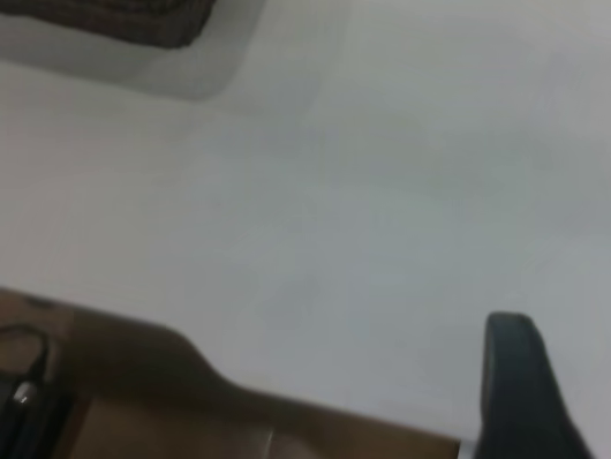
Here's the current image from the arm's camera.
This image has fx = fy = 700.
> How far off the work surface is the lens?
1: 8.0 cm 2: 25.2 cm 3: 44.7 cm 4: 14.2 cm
3
